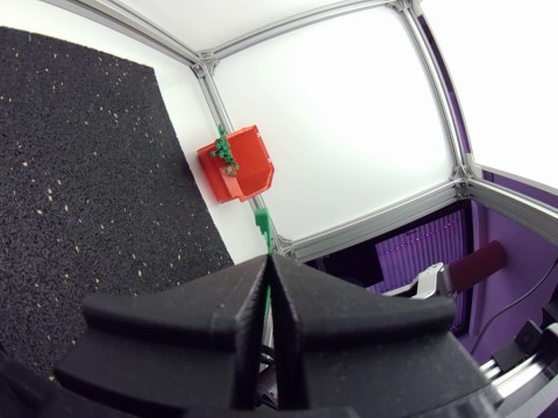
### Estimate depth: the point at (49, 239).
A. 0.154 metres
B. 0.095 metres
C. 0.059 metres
A.

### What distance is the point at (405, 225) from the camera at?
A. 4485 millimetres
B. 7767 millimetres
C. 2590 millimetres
C.

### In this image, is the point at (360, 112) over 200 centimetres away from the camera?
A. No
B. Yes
A.

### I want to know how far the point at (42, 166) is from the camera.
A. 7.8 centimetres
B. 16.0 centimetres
B.

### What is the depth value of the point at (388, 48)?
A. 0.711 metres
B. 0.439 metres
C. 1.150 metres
A.

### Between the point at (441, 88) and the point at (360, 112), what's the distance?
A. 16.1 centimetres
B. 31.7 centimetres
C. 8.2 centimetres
B.

